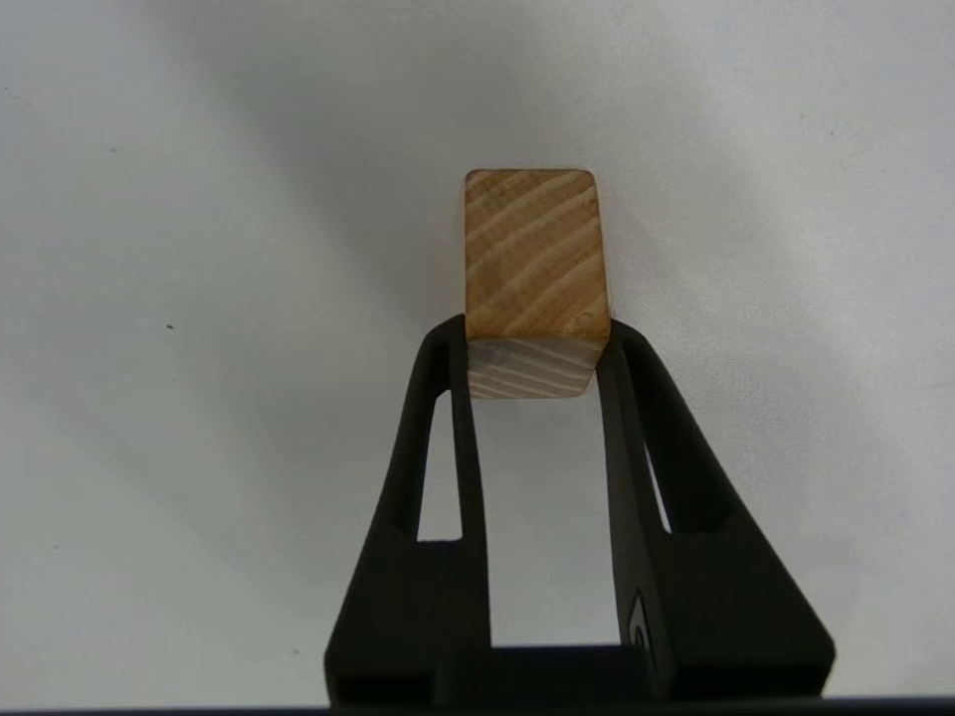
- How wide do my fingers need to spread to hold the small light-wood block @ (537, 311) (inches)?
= 0.9
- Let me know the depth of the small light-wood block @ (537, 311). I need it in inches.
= 4.1
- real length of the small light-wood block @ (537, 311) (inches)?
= 1.8
